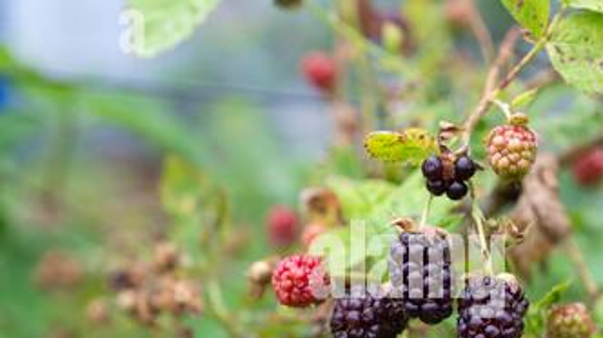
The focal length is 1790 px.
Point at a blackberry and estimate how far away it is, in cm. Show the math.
Location: (422, 275)
Edges: (415, 233), (433, 324)
Span in the image = √((433 − 415)² + (324 − 233)²) = 93 px
Physical span ≈ 2.3 cm
Depth = focal length × physical span ÷ span in the image = 1790 × 2.3 ÷ 93 = 44.3 cm
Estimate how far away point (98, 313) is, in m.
0.678
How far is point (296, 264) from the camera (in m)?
0.482
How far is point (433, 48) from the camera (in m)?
0.706
